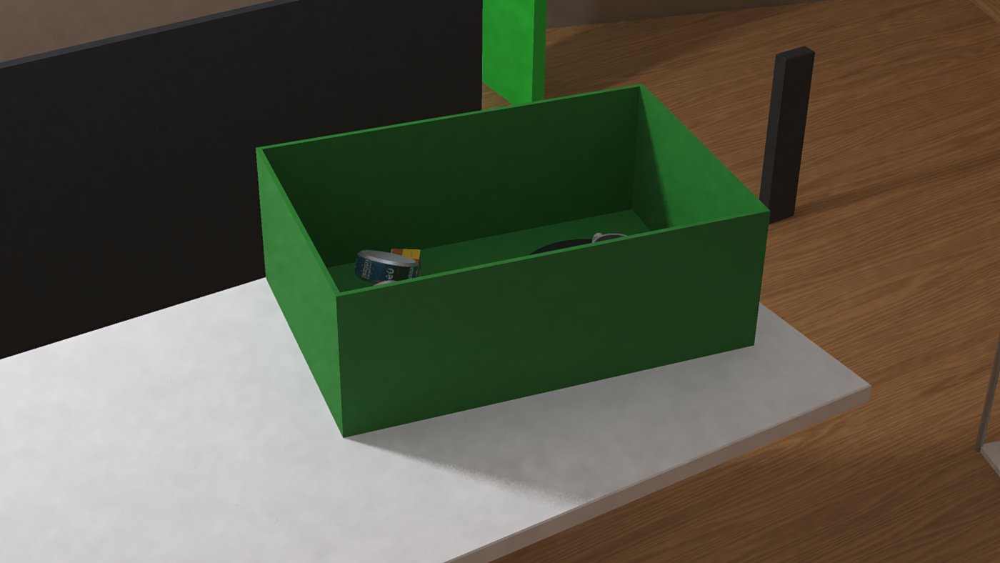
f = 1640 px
How far is the spot at (395, 14) to the can @ (383, 266), in cm? No need to be exact. -> 70 centimetres.
As seen in the photo, which lies farther from the camera: the spot at (575, 89) or the can @ (383, 266)? -> The spot at (575, 89).
Find the depth of the spot at (371, 452). [cm] No need to be exact. -> 210 centimetres.
